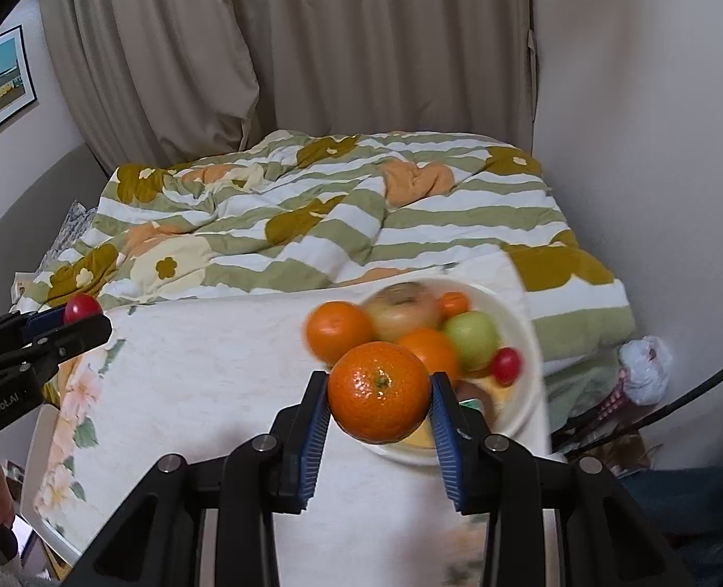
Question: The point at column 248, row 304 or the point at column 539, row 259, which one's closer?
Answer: The point at column 248, row 304

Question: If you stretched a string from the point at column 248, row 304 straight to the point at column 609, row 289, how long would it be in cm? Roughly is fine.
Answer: 57 cm

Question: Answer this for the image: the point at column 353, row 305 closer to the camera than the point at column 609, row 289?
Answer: Yes

